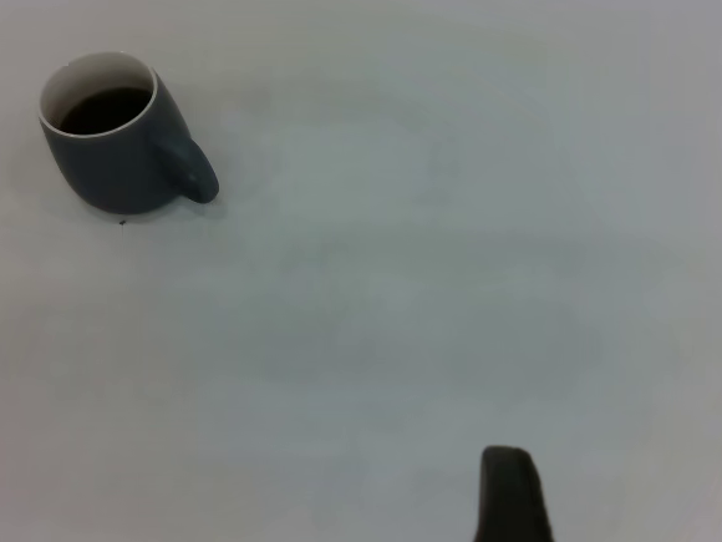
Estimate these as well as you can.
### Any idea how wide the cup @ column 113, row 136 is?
~94 mm.

